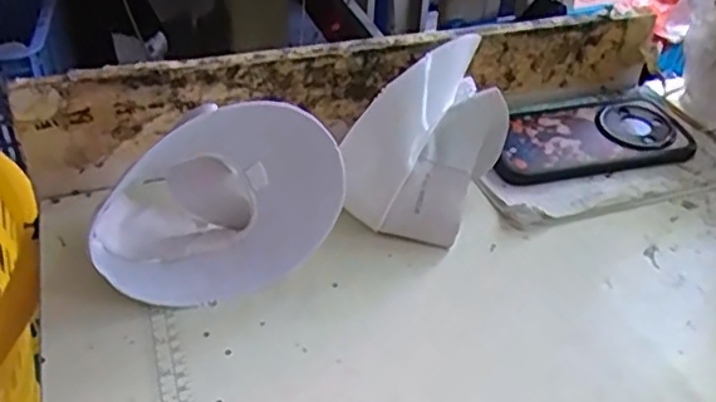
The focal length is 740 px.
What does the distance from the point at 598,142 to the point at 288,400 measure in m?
0.331

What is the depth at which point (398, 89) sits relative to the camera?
1.597ft

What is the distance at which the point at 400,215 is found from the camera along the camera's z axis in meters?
0.496

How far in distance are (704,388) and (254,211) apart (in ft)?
0.949

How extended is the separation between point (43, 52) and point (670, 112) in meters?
0.918

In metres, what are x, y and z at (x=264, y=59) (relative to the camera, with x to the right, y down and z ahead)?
(-0.068, -0.103, 0.538)

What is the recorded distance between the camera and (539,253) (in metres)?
0.505

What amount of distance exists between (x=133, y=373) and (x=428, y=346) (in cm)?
17.0

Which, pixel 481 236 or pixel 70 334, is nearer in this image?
pixel 70 334

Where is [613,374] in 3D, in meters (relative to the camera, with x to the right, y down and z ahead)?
(0.149, 0.102, 0.430)

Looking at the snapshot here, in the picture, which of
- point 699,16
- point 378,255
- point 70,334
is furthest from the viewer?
point 699,16

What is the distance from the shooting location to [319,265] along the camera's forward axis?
48.6 centimetres

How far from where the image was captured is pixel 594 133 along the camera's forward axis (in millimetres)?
594

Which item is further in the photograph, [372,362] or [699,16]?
[699,16]

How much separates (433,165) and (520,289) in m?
0.100

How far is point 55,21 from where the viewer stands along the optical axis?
111.0cm

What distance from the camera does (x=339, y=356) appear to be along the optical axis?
43.1 centimetres

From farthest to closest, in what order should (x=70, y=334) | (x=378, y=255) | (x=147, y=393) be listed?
(x=378, y=255) > (x=70, y=334) > (x=147, y=393)

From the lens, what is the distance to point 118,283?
447mm

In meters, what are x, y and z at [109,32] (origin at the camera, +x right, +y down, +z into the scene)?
(-0.477, -0.325, 1.415)

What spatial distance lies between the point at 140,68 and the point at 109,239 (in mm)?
119

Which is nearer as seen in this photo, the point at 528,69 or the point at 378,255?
the point at 378,255

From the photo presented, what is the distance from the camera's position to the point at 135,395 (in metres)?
0.403
